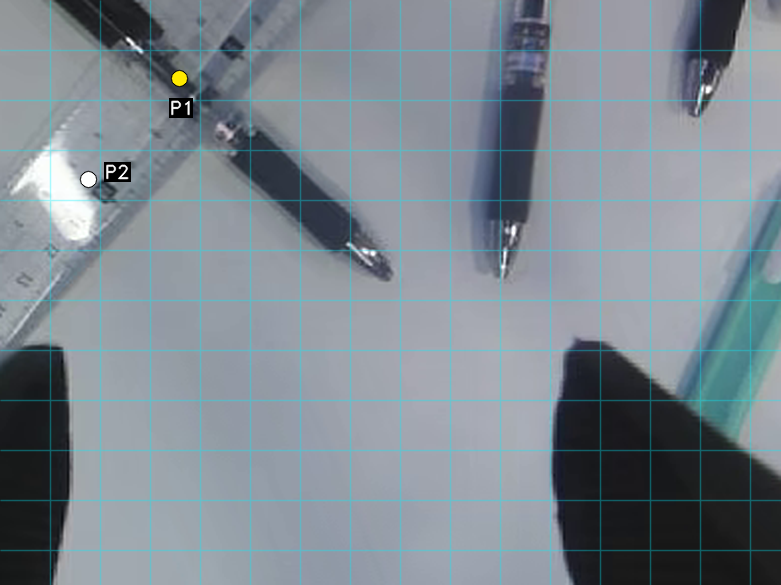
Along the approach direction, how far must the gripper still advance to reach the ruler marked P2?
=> 13 centimeters.
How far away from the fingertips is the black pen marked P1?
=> 15 centimeters.
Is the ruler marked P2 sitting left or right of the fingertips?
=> Left.
